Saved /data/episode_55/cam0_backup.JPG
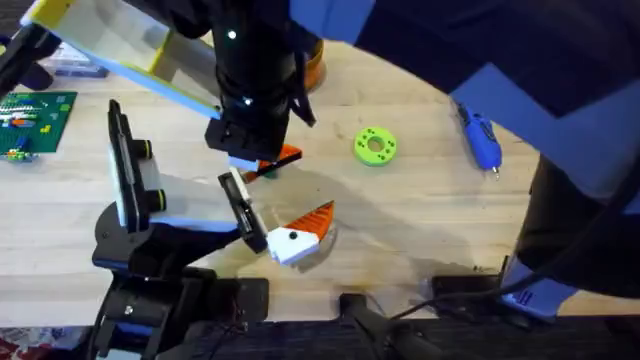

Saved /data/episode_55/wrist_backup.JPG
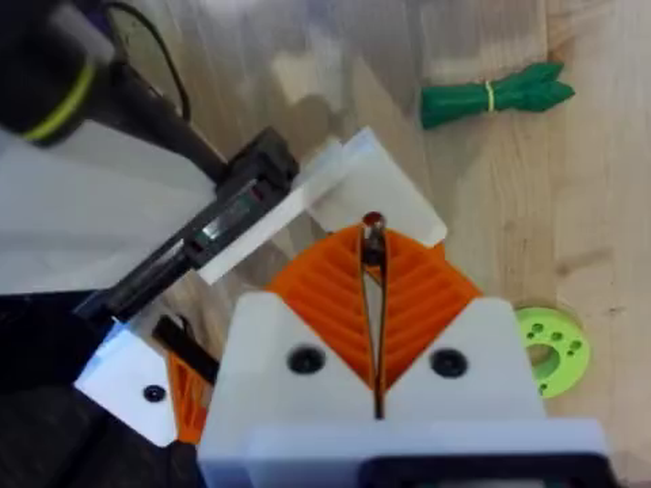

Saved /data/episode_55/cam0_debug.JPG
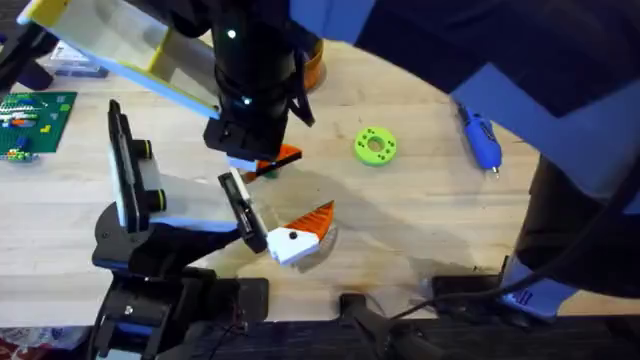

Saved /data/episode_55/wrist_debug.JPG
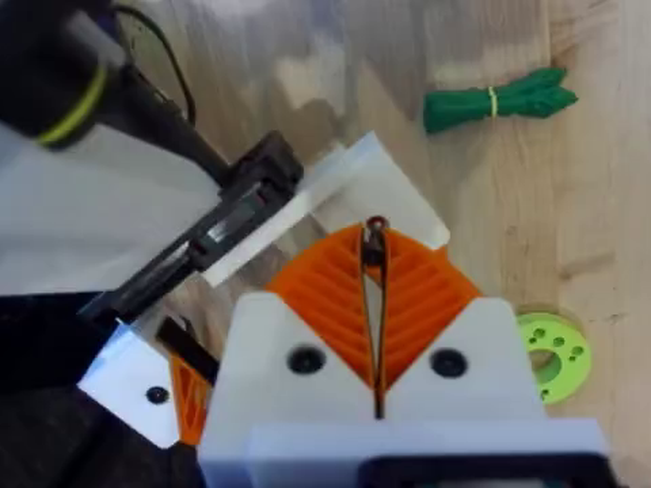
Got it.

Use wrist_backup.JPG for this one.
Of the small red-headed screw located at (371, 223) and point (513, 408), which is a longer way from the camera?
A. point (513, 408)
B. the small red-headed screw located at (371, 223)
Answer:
B
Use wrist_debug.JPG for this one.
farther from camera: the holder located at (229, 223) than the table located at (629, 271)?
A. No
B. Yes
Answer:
A
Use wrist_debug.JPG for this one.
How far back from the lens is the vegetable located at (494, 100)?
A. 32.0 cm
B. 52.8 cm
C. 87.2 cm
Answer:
A
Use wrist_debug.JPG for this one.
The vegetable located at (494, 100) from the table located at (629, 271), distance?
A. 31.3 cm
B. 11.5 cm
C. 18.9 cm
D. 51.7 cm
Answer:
C
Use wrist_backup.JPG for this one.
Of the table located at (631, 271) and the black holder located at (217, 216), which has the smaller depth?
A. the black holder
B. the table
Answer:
A
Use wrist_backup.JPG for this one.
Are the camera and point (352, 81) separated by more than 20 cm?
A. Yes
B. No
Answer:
A
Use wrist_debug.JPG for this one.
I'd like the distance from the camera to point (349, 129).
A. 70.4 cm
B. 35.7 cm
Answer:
B
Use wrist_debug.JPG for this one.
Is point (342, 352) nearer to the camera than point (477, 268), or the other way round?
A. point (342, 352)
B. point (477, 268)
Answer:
A
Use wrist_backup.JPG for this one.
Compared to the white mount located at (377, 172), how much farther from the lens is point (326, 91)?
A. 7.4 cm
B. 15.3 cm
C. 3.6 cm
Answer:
B
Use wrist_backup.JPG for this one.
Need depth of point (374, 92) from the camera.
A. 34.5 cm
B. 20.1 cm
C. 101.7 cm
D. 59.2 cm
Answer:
A
